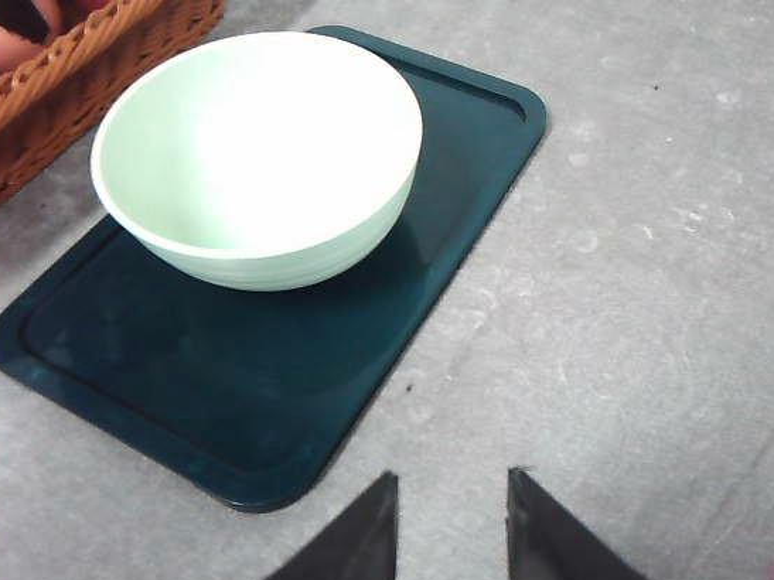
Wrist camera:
farthest of the black tray at (270, 398) and the pale green bowl at (256, 142) - the pale green bowl
range the black tray at (270, 398) to the pale green bowl at (256, 142) - 13 cm
object width the pale green bowl at (256, 142) - 13 cm
